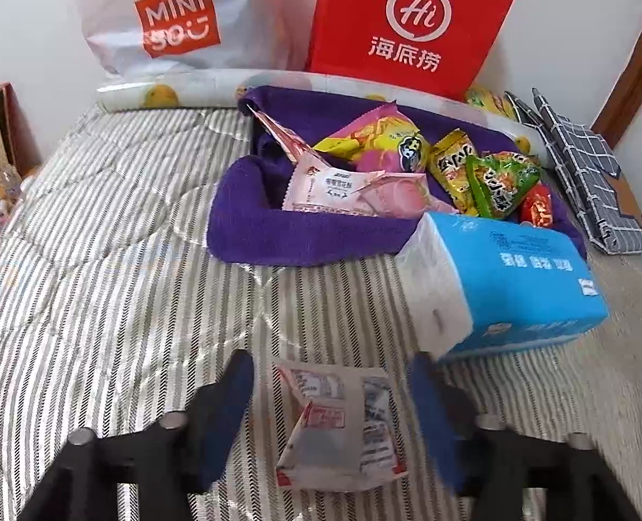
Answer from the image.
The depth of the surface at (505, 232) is 199mm.
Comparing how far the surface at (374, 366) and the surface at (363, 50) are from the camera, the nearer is the surface at (374, 366).
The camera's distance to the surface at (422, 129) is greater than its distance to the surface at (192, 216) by 133mm.
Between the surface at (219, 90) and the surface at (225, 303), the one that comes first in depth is the surface at (225, 303).
